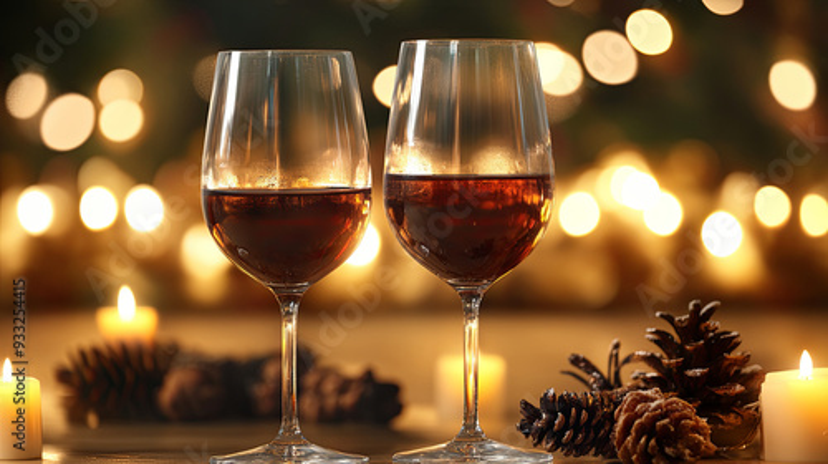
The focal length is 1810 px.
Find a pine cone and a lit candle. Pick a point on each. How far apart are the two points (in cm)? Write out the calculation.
Pine cone: at (706, 373), depth ≈ 92.6 cm
Lit candle: at (484, 388), depth ≈ 114.9 cm
Gap across the image ≈ 10.8 cm
Depth gap = 114.9 - 92.6 = 22.3 cm
Total distance = sqrt(gap across the image^2 + depth gap^2) = sqrt(10.8^2 + 22.3^2) = 24.8 cm
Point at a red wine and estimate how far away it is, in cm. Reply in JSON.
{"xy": [469, 221], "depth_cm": 85.4}
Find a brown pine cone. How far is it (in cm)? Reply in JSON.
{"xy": [346, 398], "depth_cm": 117.7}
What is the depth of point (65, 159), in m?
1.454
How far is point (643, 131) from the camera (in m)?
1.448
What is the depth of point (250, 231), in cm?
85.6
